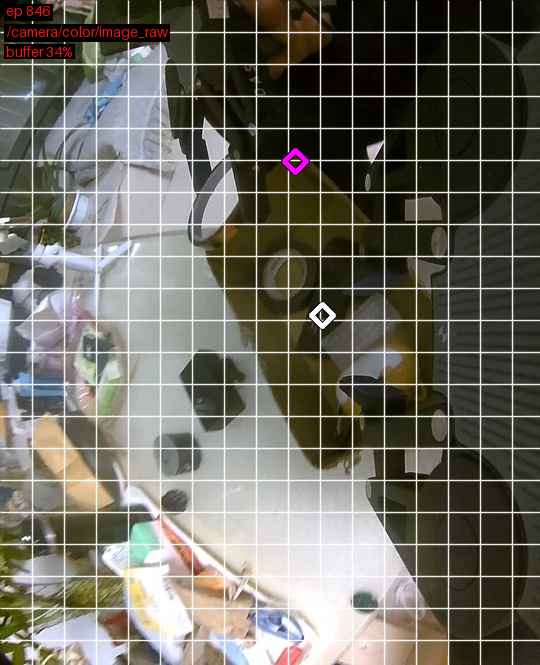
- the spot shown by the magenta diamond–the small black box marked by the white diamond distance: 14 centimetres.
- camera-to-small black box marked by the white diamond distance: 27 centimetres.
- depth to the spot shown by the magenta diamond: 24 centimetres.
